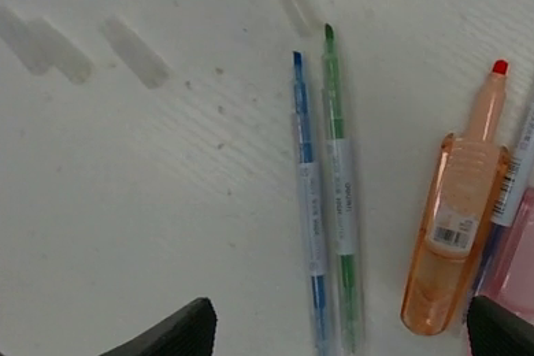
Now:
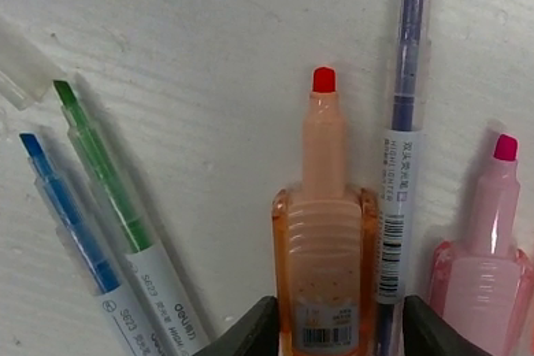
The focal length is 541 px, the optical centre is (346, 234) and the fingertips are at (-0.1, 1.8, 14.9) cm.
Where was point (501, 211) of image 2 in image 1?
out of view
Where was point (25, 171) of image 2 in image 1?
[285, 76]
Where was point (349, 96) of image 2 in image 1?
[512, 79]
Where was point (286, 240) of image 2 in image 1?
[445, 160]
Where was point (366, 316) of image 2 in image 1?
[481, 232]
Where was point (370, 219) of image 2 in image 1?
[502, 164]
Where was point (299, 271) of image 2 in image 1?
[447, 183]
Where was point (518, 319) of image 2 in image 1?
out of view
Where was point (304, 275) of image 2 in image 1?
[450, 187]
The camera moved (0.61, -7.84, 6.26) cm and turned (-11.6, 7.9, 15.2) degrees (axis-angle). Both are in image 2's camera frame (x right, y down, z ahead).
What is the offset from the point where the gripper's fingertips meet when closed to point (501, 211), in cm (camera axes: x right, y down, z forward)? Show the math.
Match in image 1: out of view, so can't triangulate
Depth ≈ 13.8 cm
Right of the camera = (x − centre x) × depth ÷ focal length = (501 − 346) × 13.8 ÷ 541 = 4.0 cm
Down from the camera = (y − centre y) × depth ÷ focal length = (211 − 234) × 13.8 ÷ 541 = -0.6 cm
From the fingertips = (right, down, depth) − fingertips = (4.0, -0.6, 13.8) − (-0.1, 1.8, 14.9) = (4.1, -2.4, -1.1) cm
Between the fingers? no
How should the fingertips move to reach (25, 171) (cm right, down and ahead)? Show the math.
Match in image 1: (285, 76)
Lens distortion: small
With the camera's turn undone = (285, 76) rotated by (11.6, -7.9, -15.2) degrees = (140, -23)
Parallax in y = -23 − 171 = -194 px
Pixels from centre = -23 − 234 = -257 px
Depth = (focal length × move down − pixels from centre × move ahead) ÷ parallax = (541 × (-7.84) − (-257) × 6.26) ÷ (-194) = (-4241.44 − (-1608.82)) ÷ (-194) = -2632.62 ÷ (-194) = 13.6 cm
Right of the camera = (x − centre x) × depth ÷ focal length = (25 − 346) × 13.6 ÷ 541 = -8.1 cm
Down from the camera = (y − centre y) × depth ÷ focal length = (171 − 234) × 13.6 ÷ 541 = -1.6 cm
From the fingertips = (right, down, depth) − fingertips = (-8.1, -1.6, 13.6) − (-0.1, 1.8, 14.9) = (-8.0, -3.4, -1.3) cm
Between the fingers? no
